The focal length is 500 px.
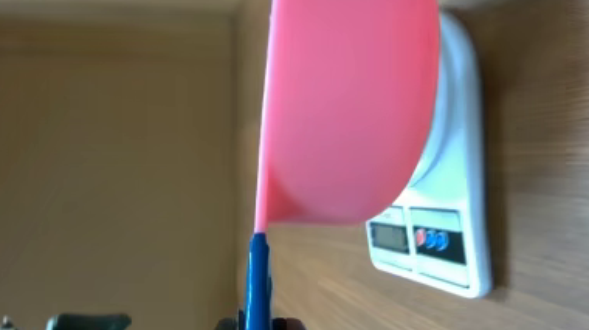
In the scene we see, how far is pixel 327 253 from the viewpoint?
2.071 feet

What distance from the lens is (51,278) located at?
1.030 m

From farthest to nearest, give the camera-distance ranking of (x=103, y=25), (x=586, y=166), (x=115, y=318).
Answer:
(x=103, y=25) → (x=115, y=318) → (x=586, y=166)

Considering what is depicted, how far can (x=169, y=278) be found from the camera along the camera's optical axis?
1103mm

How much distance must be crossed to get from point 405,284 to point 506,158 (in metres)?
0.169

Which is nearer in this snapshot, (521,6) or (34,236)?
(521,6)

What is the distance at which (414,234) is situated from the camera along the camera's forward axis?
0.411 metres

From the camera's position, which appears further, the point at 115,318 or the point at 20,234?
the point at 20,234

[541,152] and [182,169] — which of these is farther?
[182,169]

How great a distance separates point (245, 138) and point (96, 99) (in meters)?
0.341

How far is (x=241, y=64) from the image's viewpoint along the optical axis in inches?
42.32

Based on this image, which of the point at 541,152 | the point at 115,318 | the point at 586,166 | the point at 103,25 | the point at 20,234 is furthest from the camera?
the point at 103,25

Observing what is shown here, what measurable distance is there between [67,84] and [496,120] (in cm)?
95.4

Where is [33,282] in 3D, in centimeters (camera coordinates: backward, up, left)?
(-101.9, -24.7, 54.7)

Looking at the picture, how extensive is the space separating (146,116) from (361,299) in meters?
0.727

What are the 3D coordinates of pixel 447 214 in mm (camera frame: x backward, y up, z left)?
(-367, -35, -109)

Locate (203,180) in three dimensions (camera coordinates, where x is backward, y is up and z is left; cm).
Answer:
(-113.0, -3.5, 20.6)

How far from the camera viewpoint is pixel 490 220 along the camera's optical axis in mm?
356

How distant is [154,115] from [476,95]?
870 mm

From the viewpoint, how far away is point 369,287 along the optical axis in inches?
20.79

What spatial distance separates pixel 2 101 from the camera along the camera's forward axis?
1.014 metres

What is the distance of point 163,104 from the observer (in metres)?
1.108

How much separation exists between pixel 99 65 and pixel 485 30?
0.918 m
